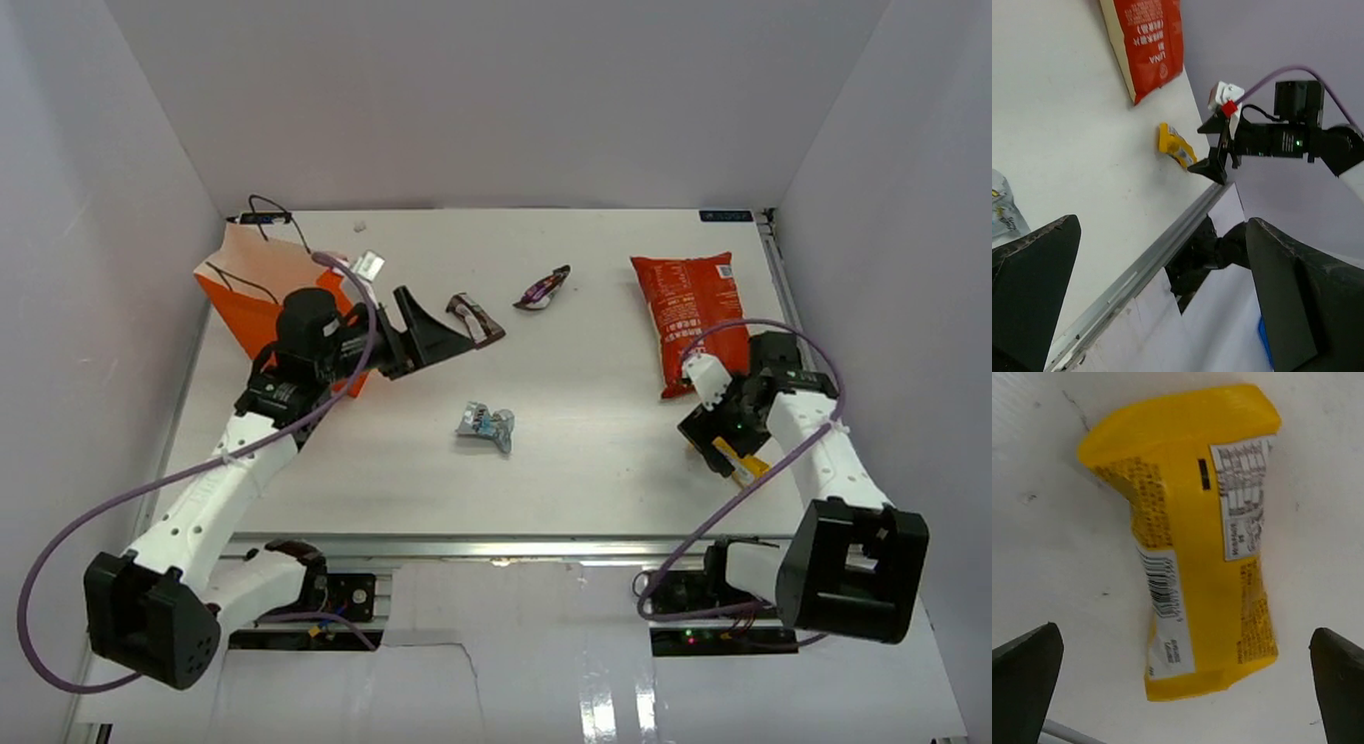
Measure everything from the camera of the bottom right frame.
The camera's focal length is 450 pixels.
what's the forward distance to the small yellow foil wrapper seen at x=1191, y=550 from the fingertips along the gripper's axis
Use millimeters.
19 millimeters.

